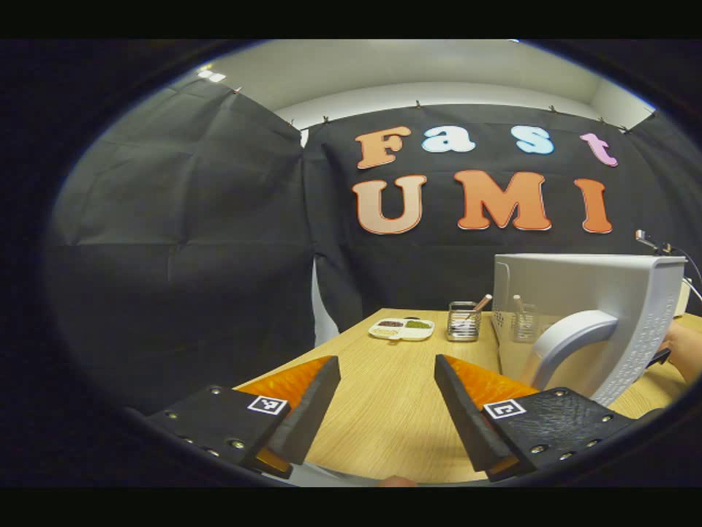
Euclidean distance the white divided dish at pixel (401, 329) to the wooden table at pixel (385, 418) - 396 mm
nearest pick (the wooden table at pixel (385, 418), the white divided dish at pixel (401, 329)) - the wooden table
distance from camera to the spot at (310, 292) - 1191 mm
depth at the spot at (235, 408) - 68 mm
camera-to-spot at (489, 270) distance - 857 mm
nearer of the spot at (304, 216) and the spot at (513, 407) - the spot at (513, 407)
